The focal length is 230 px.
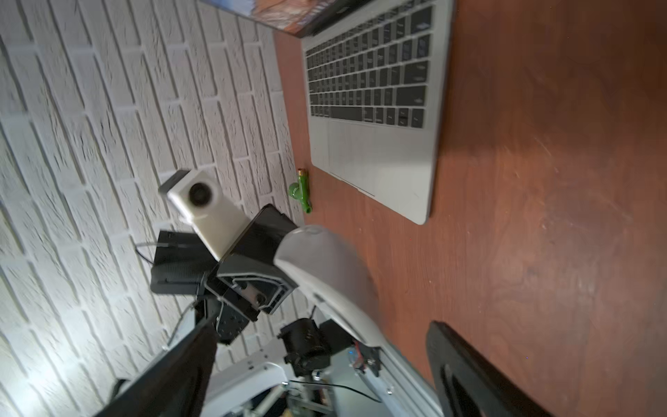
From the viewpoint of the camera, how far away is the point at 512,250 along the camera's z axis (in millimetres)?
179

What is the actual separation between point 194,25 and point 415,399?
85.1cm

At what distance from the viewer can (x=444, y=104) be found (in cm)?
19.9

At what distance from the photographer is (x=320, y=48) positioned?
349 millimetres

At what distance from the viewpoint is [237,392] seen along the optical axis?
0.41m

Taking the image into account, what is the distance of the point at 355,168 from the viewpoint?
0.34 m

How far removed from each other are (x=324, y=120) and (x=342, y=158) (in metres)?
0.07

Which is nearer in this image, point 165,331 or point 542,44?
point 542,44

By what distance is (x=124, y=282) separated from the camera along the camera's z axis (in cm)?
62.3

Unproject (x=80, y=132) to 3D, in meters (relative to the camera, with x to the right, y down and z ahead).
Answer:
(-0.558, -0.155, 0.535)

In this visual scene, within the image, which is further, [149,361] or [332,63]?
[149,361]

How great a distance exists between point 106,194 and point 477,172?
2.504 ft

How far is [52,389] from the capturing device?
61.5cm

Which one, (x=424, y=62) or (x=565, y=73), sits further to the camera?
(x=424, y=62)

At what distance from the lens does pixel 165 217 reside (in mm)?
628

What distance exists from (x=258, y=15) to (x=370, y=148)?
23.2 cm

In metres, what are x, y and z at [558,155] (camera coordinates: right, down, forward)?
(0.143, -0.029, 0.142)

